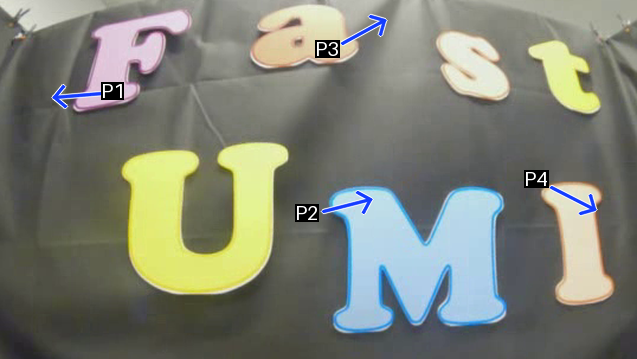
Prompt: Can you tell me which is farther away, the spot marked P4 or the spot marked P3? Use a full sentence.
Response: Ranking the spot marked P4 and the spot marked P3 by depth, the farther comes out as the spot marked P3.

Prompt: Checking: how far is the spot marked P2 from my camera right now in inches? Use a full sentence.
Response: The camera is separated from the spot marked P2 by 29.4 in.

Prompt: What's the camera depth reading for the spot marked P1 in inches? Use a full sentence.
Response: The z-distance from the camera to the spot marked P1 is 32.3 in.

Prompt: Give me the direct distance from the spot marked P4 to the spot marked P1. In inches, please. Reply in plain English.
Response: Straight-line distance, the spot marked P4 to the spot marked P1: 55.9 in.

